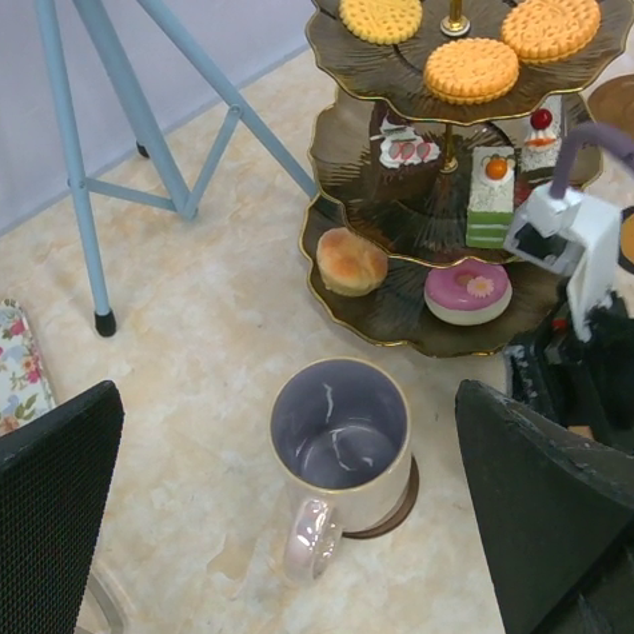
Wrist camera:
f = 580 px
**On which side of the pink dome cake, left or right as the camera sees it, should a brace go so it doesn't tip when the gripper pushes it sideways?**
right

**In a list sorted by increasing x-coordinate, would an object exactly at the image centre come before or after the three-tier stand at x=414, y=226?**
before

